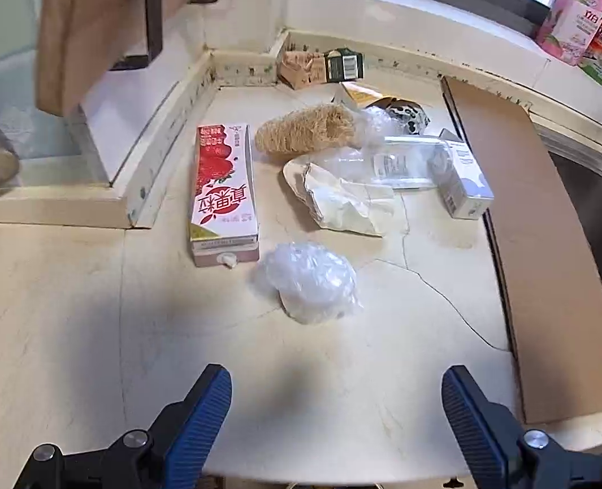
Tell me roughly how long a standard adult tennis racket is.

About 27 inches (69 cm)

Could you estimate how far the spot at pixel (435, 354) is from the camera in inches?

9.8 inches

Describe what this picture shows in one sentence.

A two-fingered gripper is over a cracked, cream-coloured countertop holding a pink and red drink carton, a crumpled clear plastic bag, a loofah-like sponge and other packaging, with a sheet of cardboard on the right.

How far does the camera sit from the milk carton at (223, 195) in inches?

10.7 inches

Could you estimate how far the spot at pixel (149, 126) is from the camera in inches?

12.4 inches

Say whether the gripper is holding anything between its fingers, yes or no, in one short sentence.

No, the gripper's fingers are open and empty.

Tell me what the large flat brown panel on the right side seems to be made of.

Cardboard

